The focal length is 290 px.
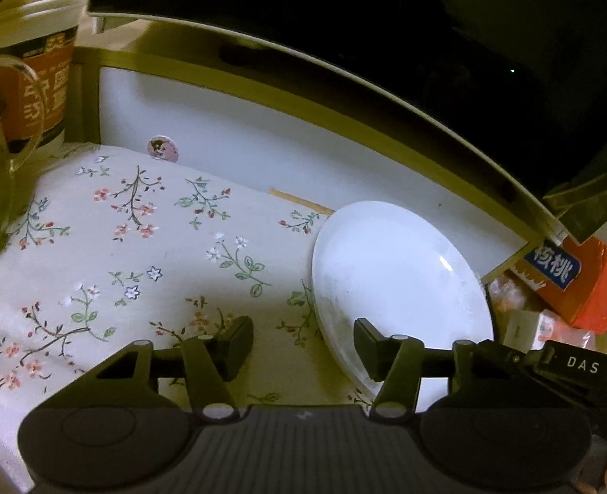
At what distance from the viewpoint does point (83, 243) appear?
142 millimetres

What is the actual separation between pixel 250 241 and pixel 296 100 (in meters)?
0.106

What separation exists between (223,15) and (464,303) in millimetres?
281

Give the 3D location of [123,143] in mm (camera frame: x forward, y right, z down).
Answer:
(211, -158, -92)

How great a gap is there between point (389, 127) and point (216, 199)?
143 millimetres

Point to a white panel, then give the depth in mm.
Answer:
[235, 147], 220 mm

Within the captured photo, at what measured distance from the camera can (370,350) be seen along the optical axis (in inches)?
4.54

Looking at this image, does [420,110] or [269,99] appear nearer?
[420,110]

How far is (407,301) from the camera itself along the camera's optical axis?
0.749ft

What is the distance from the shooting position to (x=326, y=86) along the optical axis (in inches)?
8.00

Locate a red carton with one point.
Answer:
[574, 281]

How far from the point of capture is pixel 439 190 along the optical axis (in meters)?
0.240

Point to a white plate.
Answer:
[393, 273]

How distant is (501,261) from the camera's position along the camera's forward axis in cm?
30.9

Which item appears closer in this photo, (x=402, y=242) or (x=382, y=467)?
(x=382, y=467)

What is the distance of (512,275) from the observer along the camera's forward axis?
0.441 metres

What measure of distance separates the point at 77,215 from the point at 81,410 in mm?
152

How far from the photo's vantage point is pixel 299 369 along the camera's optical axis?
0.161m

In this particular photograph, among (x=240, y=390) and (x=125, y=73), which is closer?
(x=240, y=390)

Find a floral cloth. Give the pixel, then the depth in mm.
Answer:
(121, 241), 156 mm

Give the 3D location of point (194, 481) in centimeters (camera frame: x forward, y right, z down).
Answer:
(3.6, -1.9, 4.0)
